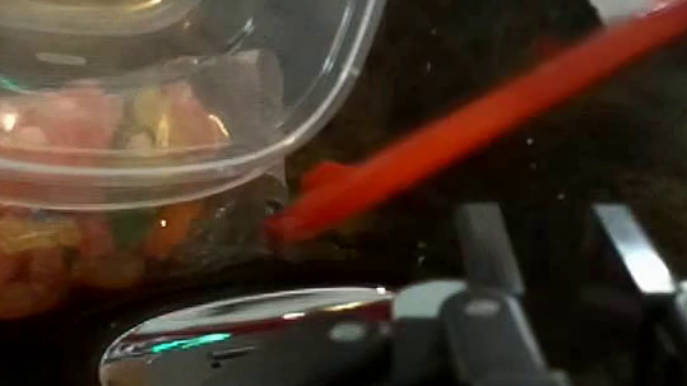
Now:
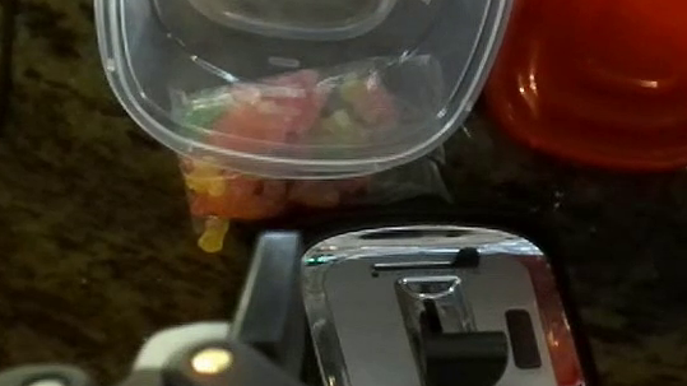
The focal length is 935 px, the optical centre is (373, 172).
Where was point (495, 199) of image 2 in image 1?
[347, 257]
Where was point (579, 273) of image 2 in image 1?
hidden
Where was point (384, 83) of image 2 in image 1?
[200, 91]
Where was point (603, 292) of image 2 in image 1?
hidden
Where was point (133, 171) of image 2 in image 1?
out of view
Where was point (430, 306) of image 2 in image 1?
out of view
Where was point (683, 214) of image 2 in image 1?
[556, 259]
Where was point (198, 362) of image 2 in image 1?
on the gripper
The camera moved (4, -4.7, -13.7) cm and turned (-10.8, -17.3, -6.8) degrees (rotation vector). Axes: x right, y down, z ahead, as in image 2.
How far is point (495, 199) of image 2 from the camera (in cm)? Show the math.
Match in image 1: (347, 257)
Lens distortion: small
With the camera's turn undone = (347, 257) rotated by (10.8, 17.3, 6.8) degrees = (637, 93)
Parallax in x = 637 - 495 = 142 px
Pixels from centre = 637 - 373 = 264 px
Depth = (focal length * move right - pixels from centre * move ahead) / parallax = (935 * 4 - 264 * (-13.7)) / 142 = (3740 - (-3616.8)) / 142 = 7356.8 / 142 = 51.8 cm
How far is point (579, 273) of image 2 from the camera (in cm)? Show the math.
Match in image 1: hidden, so can't triangulate
Depth: about 56.6 cm
